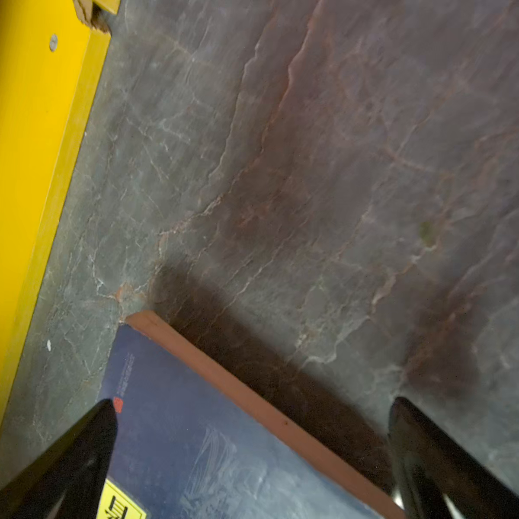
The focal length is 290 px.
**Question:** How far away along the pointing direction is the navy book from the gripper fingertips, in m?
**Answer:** 0.011

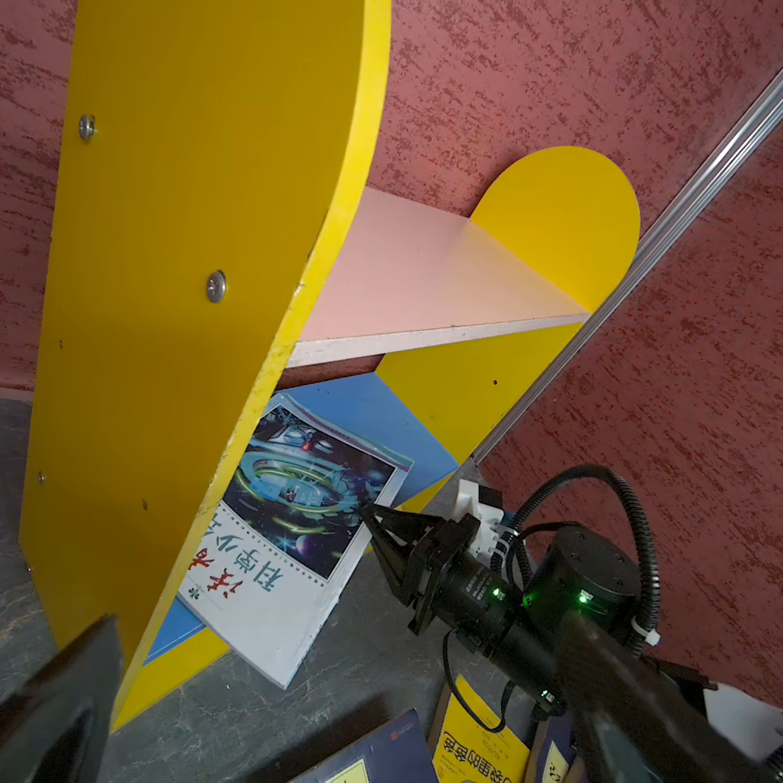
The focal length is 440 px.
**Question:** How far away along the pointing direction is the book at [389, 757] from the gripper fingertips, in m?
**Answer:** 0.173

